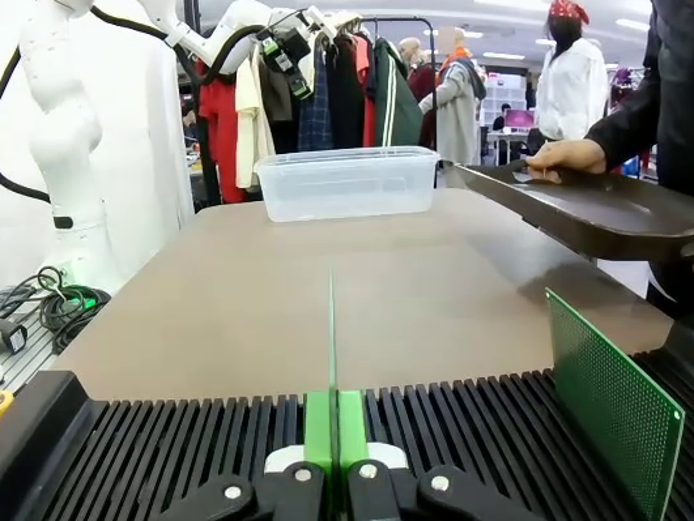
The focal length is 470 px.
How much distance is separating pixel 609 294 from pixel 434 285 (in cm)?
18.6

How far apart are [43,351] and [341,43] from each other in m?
1.700

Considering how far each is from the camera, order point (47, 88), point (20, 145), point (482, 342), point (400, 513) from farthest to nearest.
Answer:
point (20, 145) → point (47, 88) → point (482, 342) → point (400, 513)

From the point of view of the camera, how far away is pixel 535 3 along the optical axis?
5.099 metres

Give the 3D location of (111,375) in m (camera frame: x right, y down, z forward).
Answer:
(-0.184, 0.088, 0.329)

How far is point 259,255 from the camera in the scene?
0.629 metres

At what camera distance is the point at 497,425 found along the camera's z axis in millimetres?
245

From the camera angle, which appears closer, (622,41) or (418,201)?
(418,201)

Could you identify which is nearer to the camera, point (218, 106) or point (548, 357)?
point (548, 357)

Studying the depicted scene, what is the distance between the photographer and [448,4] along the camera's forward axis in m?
5.445

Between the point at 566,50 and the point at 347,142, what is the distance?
1.321 meters

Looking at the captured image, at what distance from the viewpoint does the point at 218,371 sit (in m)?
0.327

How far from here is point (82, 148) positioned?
2.617ft

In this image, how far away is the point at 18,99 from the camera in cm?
161.4

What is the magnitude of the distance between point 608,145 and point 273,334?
578 mm

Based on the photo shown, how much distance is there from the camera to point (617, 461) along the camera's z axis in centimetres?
18.7

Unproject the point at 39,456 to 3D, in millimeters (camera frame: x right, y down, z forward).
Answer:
(-166, 105, 201)

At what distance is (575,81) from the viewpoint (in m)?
2.076

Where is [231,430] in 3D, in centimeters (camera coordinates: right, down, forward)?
(-6.4, 9.5, 24.7)

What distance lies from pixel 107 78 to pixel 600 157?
1.840 m

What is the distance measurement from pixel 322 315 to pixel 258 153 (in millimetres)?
1693

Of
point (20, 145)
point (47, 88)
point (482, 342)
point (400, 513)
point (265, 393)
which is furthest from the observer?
point (20, 145)

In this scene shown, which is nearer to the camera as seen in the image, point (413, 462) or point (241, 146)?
point (413, 462)
